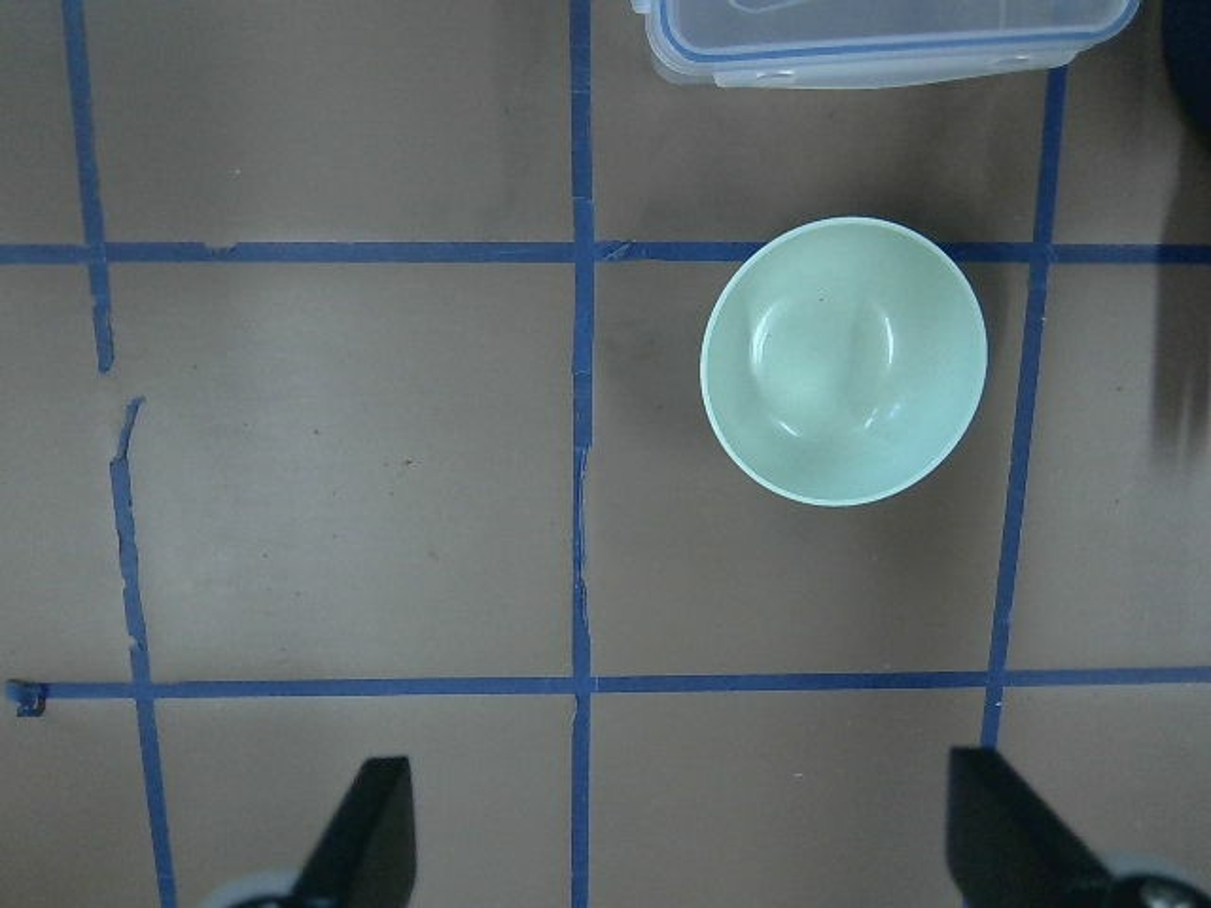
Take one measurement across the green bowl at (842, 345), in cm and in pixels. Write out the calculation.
Actual span ≈ 13.5 cm
Opposite edges: (739, 465), (947, 258)
Span in the image = √((947 - 739)² + (465 - 258)²) = 293 px
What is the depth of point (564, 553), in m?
0.486
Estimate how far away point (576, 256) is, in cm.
45.4
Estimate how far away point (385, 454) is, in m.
0.472
